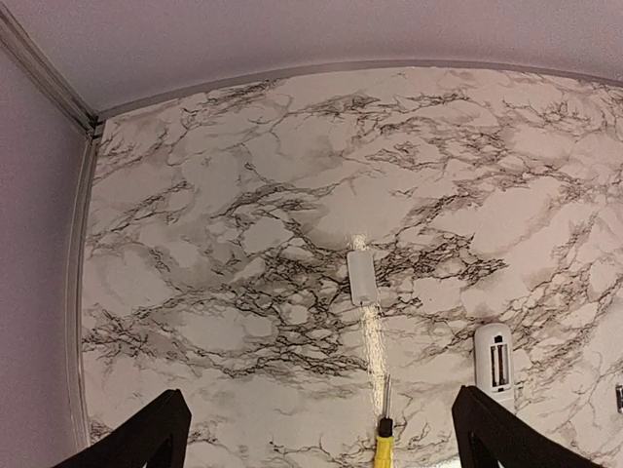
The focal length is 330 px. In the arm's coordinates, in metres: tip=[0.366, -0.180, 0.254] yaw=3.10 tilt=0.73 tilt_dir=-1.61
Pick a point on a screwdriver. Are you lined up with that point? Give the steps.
Screwdriver: at (385, 424)
Where the gripper would land if lowered vertically: (325, 365)
Offset right in the picture ~ 0.063 m
Offset up in the picture ~ -0.066 m
Picture right, in the arm's axes = (cos(yaw), sin(yaw)) = (cos(3.10), sin(3.10)) = (-0.999, 0.042)
Picture up, in the arm's axes = (-sin(yaw), cos(yaw)) = (-0.042, -0.999)
Move = offset right * picture right + offset up * picture up = 0.063 * (-0.999, 0.042) + (-0.066) * (-0.042, -0.999) = (-0.060, 0.069) m
New position = tip + move = (0.366, -0.180) + (-0.060, 0.069) = (0.306, -0.111) m
Length of the move = sqrt((-0.060)**2 + 0.069**2) = 0.091 m
Lined up (within 0.02 m)? 0.091 >= 0.02, so no
